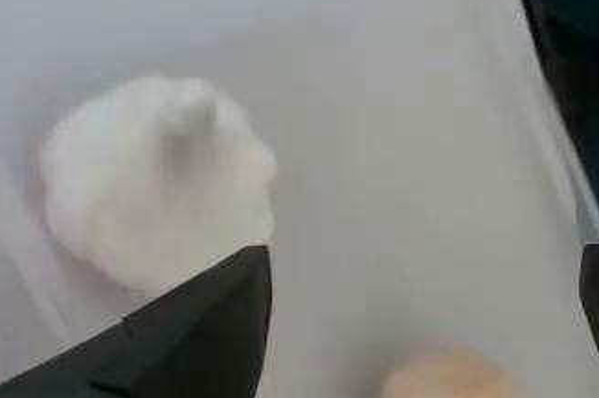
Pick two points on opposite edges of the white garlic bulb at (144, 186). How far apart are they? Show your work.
True size ≈ 6.3 cm
Edges: (53, 230), (255, 134)
Size in pixels = sqrt((255 - 53)^2 + (230 - 134)^2) = 224 px
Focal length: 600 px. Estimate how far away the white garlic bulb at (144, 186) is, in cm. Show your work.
Depth = focal length * true size / size in pixels = 600 * 6.3 / 224 = 16.9 cm
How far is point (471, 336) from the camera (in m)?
0.223
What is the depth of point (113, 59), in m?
0.174
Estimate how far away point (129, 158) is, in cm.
16.5
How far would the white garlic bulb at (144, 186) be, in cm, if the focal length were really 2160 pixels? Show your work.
Depth = focal length * true size / size in pixels = 2160 * 6.3 / 224 = 60.8 cm
